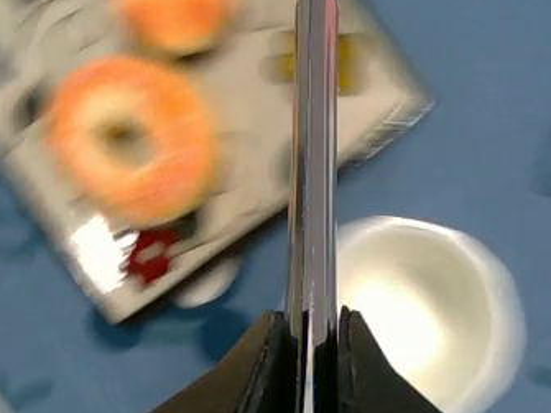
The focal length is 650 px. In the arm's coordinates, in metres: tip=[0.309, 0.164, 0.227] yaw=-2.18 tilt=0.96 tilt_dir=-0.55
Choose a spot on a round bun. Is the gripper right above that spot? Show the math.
Round bun: pixel (130, 124)
Going straight down, the gripper lands at: (363, 311)
Offset right in the image ≈ -0.126 m
Offset up in the image ≈ 0.100 m
Image right, in the arm's axes = (cos(yaw), sin(yaw)) = (cos(-2.18), sin(-2.18)) = (-0.572, -0.820)
Image up, in the arm's axes = (-sin(yaw), cos(yaw)) = (0.820, -0.572)
Move = offset right × image right + offset up × image up = -0.126 × (-0.572, -0.820) + 0.100 × (0.820, -0.572) = (0.154, 0.046) m
Goal = tip + move = (0.309, 0.164) + (0.154, 0.046) = (0.463, 0.210) m
Distance to move = √(0.154² + 0.046²) = 0.161 m
Lined up (within 0.02 m)? 0.161 ≥ 0.02, so no
